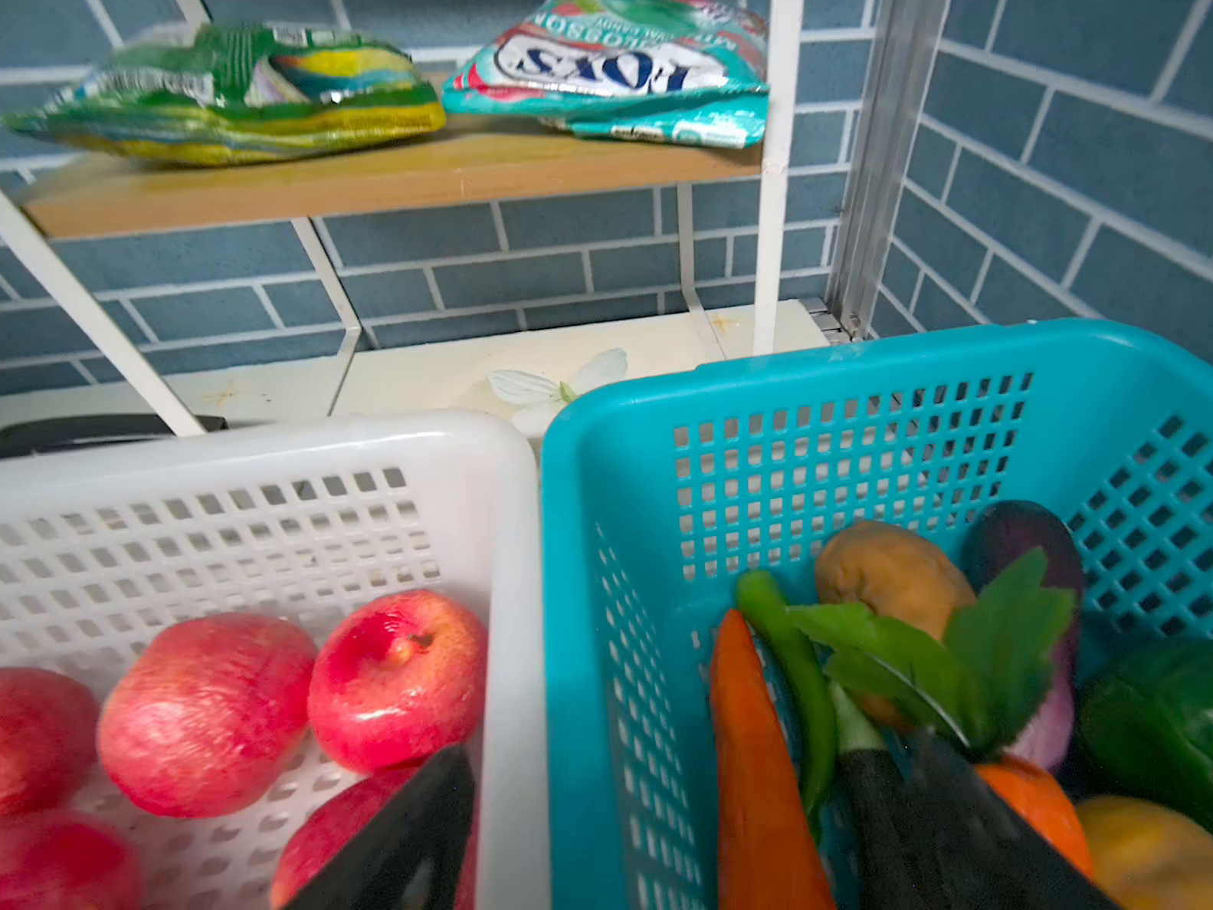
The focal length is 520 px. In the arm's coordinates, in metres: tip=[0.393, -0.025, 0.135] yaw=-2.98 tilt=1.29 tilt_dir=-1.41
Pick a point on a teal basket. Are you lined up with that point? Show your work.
Teal basket: pixel (808, 372)
Going straight down, the gripper lands at: (679, 860)
Error right in the picture ~ 0.056 m
Error up in the picture ~ 0.143 m
Picture right, in the arm's axes = (cos(yaw), sin(yaw)) = (cos(-2.98), sin(-2.98)) = (-0.987, -0.161)
Picture up, in the arm's axes = (-sin(yaw), cos(yaw)) = (0.161, -0.987)
Move = error right * picture right + error up * picture up = 0.056 * (-0.987, -0.161) + 0.143 * (0.161, -0.987) = (-0.032, -0.150) m
Target = tip + move = (0.393, -0.025) + (-0.032, -0.150) = (0.361, -0.175) m
Length of the move = sqrt((-0.032)**2 + (-0.150)**2) = 0.153 m
Lined up (within 0.02 m)? 0.153 >= 0.02, so no
